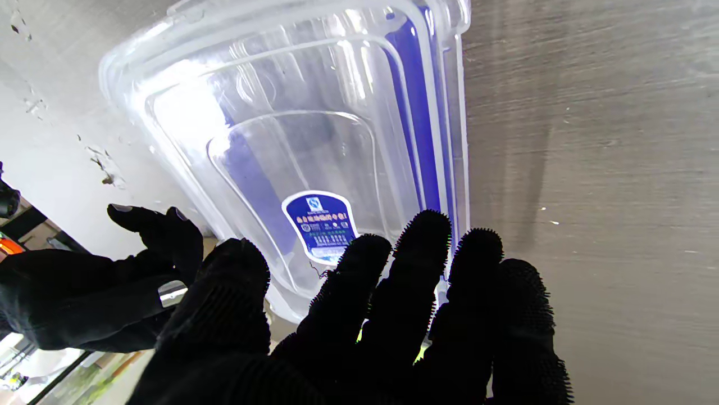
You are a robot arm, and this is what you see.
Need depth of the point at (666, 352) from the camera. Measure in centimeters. 23.1cm
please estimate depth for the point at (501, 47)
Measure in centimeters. 14.2cm
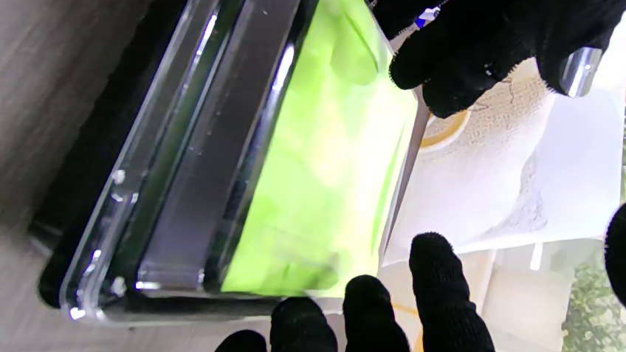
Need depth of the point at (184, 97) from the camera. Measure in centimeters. 12.8cm
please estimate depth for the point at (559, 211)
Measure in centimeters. 32.4cm
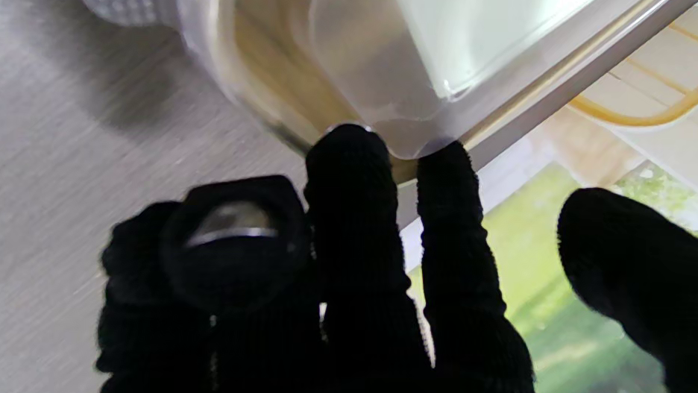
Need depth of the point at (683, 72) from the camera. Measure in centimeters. 33.6cm
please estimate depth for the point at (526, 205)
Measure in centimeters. 33.2cm
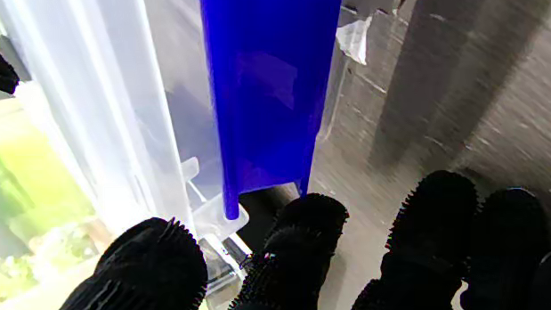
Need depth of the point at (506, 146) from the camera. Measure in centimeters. 10.3cm
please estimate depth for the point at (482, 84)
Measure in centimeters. 10.0cm
